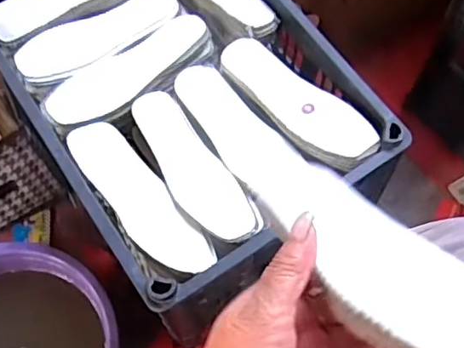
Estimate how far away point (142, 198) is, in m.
0.619
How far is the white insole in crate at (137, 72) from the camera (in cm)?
69.0
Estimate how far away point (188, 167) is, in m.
0.627
